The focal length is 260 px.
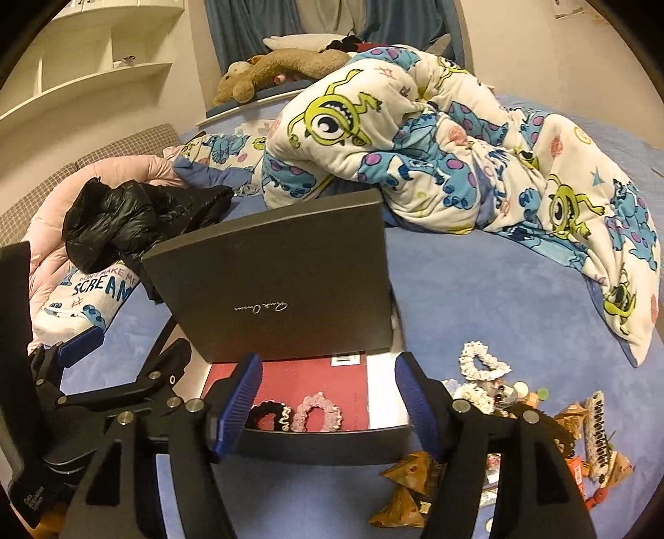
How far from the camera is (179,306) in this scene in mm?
315

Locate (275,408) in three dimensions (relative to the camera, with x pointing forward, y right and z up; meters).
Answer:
(0.304, -0.069, -0.162)

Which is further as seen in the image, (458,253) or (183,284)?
(458,253)

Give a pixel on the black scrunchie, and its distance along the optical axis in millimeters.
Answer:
(269, 415), 303 millimeters

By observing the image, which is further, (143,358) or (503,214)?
(503,214)

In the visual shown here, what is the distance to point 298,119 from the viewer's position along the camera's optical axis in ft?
1.672

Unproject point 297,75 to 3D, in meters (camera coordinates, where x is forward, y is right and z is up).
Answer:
(0.960, -0.154, 1.068)

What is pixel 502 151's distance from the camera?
0.526 meters

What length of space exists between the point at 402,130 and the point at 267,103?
0.934m

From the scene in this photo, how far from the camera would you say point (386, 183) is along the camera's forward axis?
0.566 metres

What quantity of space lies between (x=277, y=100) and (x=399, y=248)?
108.4 cm

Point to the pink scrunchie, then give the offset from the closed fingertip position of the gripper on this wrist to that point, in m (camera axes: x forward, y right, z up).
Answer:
[317, 413], offset (0.165, -0.014, -0.125)

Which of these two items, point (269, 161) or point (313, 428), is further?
point (269, 161)

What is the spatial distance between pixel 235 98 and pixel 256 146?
30.6 cm

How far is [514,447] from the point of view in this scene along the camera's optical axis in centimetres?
5.0

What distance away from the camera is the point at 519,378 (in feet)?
0.881

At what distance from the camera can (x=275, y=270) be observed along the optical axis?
0.273 m

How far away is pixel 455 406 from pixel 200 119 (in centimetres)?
178.7

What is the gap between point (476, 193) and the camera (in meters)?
0.526
